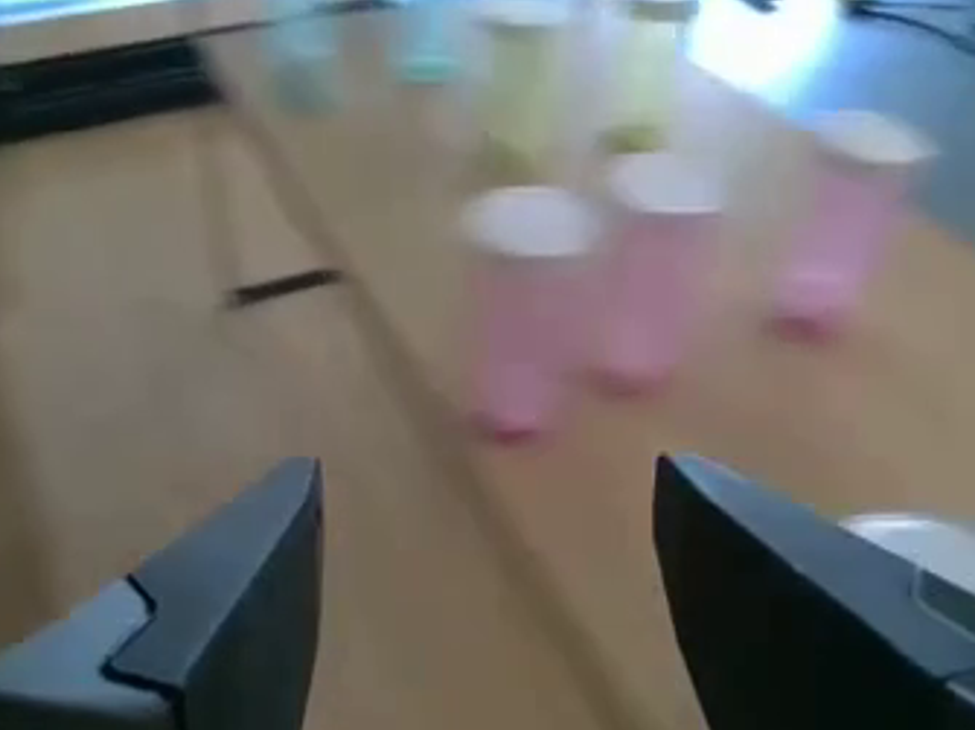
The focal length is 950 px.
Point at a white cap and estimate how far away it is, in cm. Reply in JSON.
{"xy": [522, 222], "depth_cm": 20.8}
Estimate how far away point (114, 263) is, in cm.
52.6
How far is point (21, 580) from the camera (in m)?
0.374
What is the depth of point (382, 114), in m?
0.368
